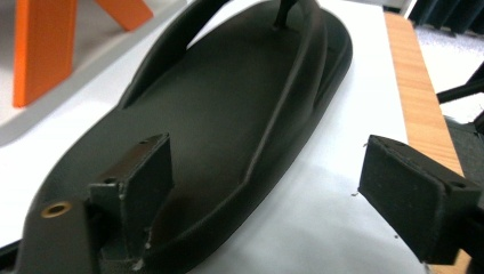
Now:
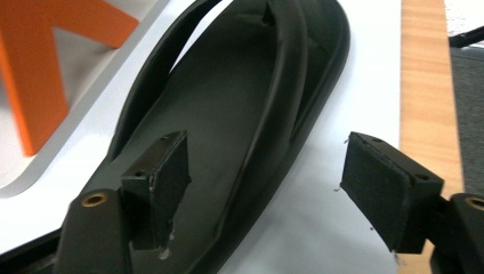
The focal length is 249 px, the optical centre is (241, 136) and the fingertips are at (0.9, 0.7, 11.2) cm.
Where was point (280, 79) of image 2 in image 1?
[306, 54]
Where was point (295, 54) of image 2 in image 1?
[318, 37]
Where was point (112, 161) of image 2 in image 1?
[123, 109]
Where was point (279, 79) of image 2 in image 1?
[305, 53]
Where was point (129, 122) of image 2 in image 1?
[145, 78]
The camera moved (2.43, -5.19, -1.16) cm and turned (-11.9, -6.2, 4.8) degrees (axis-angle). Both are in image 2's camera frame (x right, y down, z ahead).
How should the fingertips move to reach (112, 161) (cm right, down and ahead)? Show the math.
In image 1: (123, 109)
Lens distortion: small
Without the rotation = (123, 109) rotated by (11.9, 6.2, -4.8) degrees = (147, 66)
Shift in y = 66 − 161 = -95 px
Pixels from centre = 66 − 136 = -70 px
Depth = (focal length × move down − pixels from centre × move ahead) / shift = (249 × (-5.19) − (-70) × (-1.16)) / (-95) = (-1292.31 − 81.2) / (-95) = -1373.51 / (-95) = 14.5 cm
Right of the camera = (x − centre x) × depth / focal length = (112 − 241) × 14.5 / 249 = -7.5 cm
Down from the camera = (y − centre y) × depth / focal length = (161 − 136) × 14.5 / 249 = 1.5 cm
Offset = (right, down, depth) − fingertips = (-7.5, 1.5, 14.5) − (0.9, 0.7, 11.2) = (-8.4, 0.8, 3.3) cm
Between the fingers? no
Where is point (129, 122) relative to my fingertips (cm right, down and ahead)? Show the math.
In image 1: (145, 78)
Lens distortion: small
Without the rotation = (145, 78) rotated by (11.9, 6.2, -4.8) degrees = (163, 31)
Shift in y = 31 − 122 = -91 px
Pixels from centre = 31 − 136 = -105 px
Depth = (focal length × move down − pixels from centre × move ahead) / shift = (249 × (-5.19) − (-105) × (-1.16)) / (-91) = (-1292.31 − 121.8) / (-91) = -1414.11 / (-91) = 15.5 cm
Right of the camera = (x − centre x) × depth / focal length = (129 − 241) × 15.5 / 249 = -7.0 cm
Down from the camera = (y − centre y) × depth / focal length = (122 − 136) × 15.5 / 249 = -0.9 cm
Offset = (right, down, depth) − fingertips = (-7.0, -0.9, 15.5) − (0.9, 0.7, 11.2) = (-7.9, -1.6, 4.3) cm
Between the fingers? no
